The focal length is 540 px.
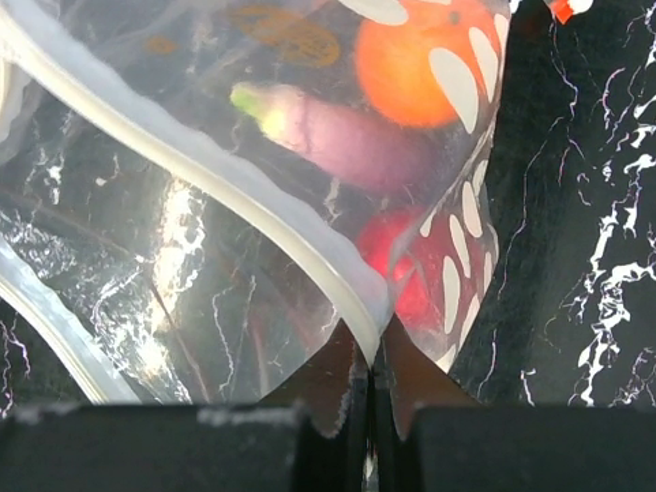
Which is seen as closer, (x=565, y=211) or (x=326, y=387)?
(x=326, y=387)

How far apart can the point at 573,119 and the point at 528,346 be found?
16.3cm

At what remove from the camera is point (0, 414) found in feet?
1.360

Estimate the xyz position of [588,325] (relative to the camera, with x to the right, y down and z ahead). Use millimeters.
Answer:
(188, 57, 370)

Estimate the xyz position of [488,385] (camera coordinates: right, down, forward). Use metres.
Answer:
(0.119, 0.102, 0.385)

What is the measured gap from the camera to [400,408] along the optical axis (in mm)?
77

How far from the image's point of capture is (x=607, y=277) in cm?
36.2

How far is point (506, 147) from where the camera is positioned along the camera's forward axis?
34.9 centimetres

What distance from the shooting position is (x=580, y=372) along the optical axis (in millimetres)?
378

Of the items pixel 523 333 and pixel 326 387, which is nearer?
pixel 326 387

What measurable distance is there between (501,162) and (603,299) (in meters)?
0.125

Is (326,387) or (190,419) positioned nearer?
(190,419)

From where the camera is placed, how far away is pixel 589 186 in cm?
35.0

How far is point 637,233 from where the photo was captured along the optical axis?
35.4cm

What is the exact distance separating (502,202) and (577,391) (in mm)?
155

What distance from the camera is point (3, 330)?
40.0 centimetres

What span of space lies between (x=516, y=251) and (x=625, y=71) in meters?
0.139
